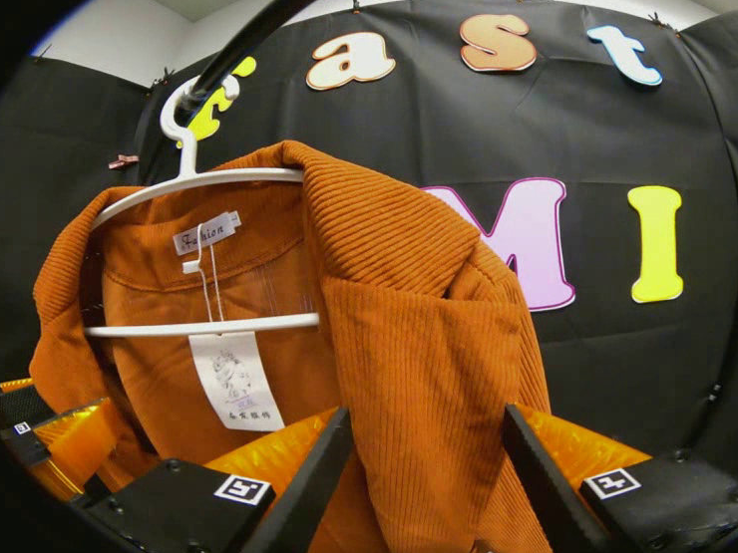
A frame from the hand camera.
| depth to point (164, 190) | 17.2 cm. |
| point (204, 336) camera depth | 19.2 cm. |
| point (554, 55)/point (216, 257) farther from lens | Point (554, 55). |
